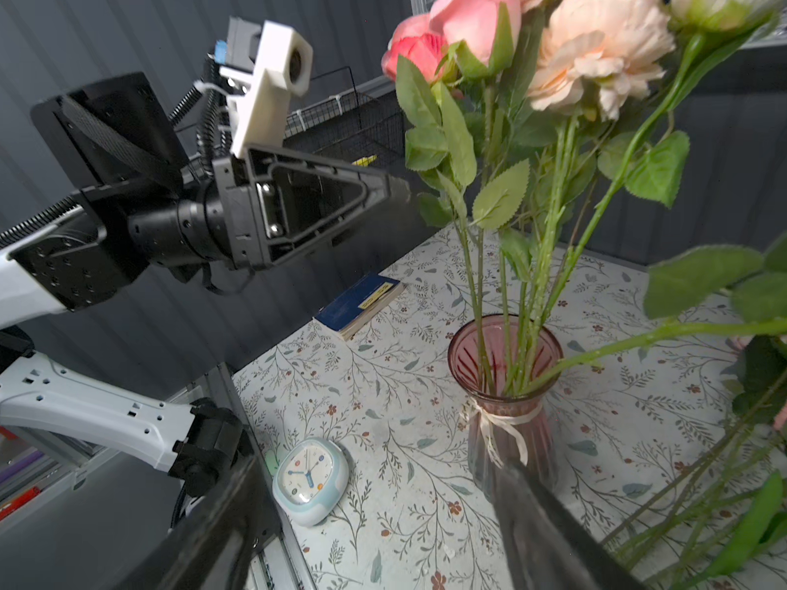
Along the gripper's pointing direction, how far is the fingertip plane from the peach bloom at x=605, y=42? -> 15.4 centimetres
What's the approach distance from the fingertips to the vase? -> 15.4 centimetres
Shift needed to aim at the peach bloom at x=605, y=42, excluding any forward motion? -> right 12.6 centimetres, up 11.8 centimetres
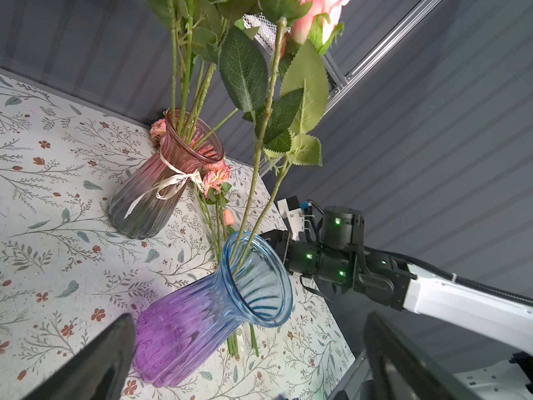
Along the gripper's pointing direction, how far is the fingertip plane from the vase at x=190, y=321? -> 11.3 centimetres
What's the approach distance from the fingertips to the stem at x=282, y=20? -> 16.1 centimetres
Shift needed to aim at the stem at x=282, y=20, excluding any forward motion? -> right 2.9 centimetres, up 11.9 centimetres
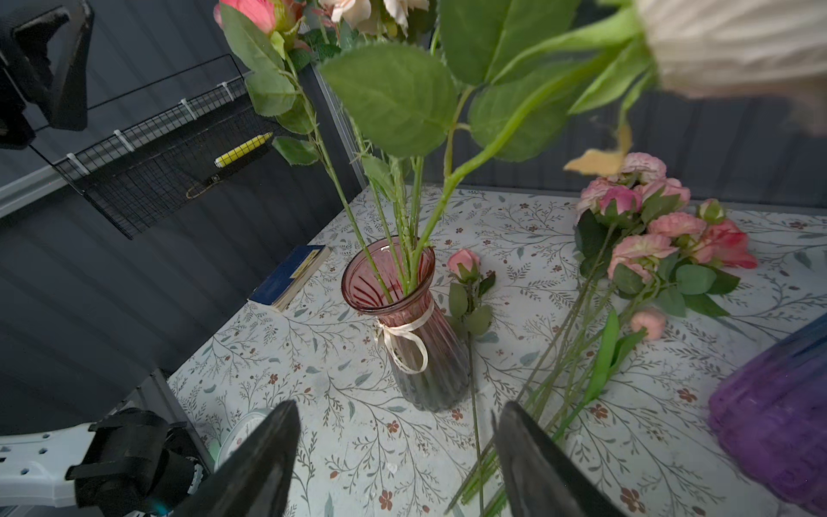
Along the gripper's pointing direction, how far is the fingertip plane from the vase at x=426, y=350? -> 15.8 centimetres
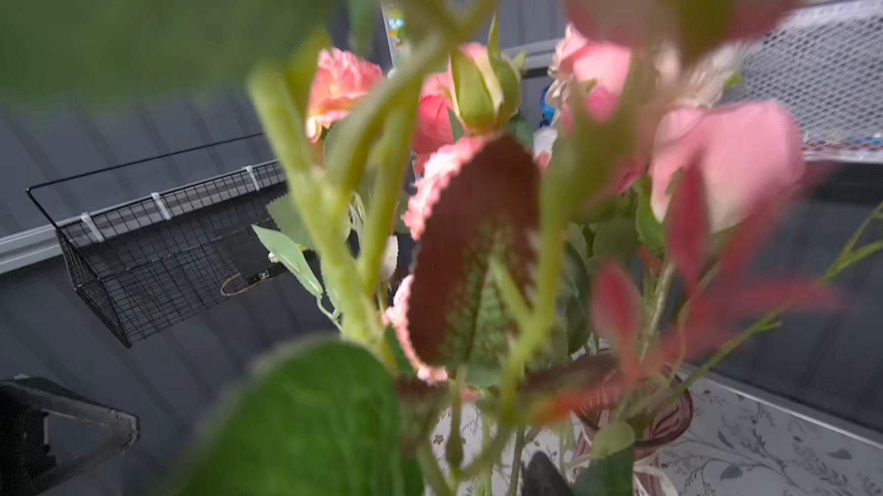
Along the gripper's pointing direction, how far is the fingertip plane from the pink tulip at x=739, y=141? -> 6.6 centimetres
